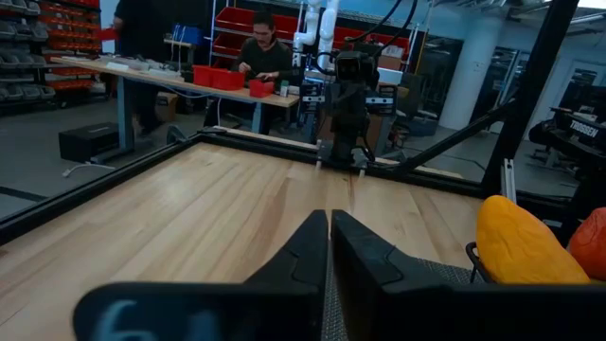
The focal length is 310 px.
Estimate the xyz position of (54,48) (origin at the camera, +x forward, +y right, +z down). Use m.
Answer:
(3.783, -3.126, -1.554)

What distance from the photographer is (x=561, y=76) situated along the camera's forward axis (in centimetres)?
463.1

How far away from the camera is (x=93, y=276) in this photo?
30.9 cm

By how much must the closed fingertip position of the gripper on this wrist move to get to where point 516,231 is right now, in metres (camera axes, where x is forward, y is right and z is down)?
(0.100, 0.136, 0.021)

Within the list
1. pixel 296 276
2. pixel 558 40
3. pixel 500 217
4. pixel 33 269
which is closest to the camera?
pixel 296 276

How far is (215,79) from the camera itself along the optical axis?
2.203m

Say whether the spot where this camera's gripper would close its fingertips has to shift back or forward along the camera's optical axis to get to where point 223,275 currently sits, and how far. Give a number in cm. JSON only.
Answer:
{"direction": "forward", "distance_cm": 23.6}

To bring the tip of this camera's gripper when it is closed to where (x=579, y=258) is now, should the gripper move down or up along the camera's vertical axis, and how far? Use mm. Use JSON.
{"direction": "down", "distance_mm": 44}

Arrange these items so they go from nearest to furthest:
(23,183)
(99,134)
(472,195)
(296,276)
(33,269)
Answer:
(296,276)
(33,269)
(472,195)
(23,183)
(99,134)

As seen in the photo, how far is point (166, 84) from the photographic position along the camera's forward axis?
2.236 m

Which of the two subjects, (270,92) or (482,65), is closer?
(270,92)

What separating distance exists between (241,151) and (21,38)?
4.307m

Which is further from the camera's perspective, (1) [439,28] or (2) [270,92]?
(1) [439,28]

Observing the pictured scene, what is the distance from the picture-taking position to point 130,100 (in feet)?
8.922

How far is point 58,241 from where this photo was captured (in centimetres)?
34.7

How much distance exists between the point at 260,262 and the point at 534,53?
68.6 cm

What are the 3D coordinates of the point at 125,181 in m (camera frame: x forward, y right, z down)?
(0.511, -0.301, 0.013)

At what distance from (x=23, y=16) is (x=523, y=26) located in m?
6.833

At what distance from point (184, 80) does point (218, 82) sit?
30.5 centimetres

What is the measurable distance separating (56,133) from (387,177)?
11.922 ft

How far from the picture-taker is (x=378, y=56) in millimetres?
606

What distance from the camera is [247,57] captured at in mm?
2445

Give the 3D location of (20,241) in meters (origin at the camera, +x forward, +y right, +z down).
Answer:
(0.336, -0.315, 0.075)

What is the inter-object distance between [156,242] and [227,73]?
2.008 metres

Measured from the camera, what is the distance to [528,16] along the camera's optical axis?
476.9 cm

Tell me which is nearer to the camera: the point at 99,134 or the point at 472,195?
the point at 472,195

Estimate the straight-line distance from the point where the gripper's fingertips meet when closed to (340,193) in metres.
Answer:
0.519
